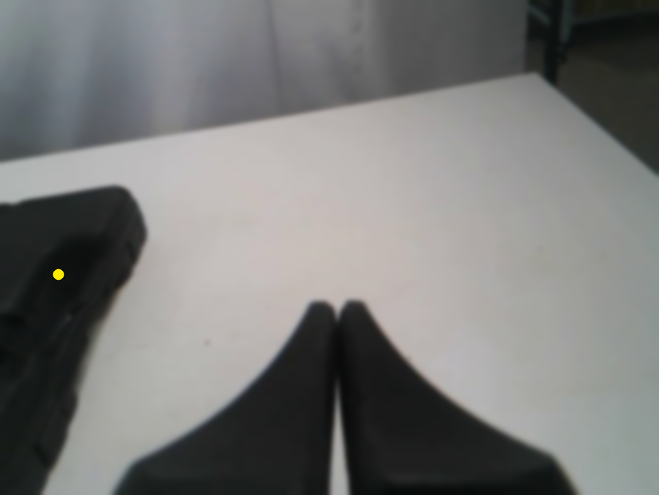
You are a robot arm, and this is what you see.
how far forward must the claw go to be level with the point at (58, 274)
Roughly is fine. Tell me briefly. Close to 259 millimeters.
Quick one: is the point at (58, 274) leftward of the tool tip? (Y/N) Y
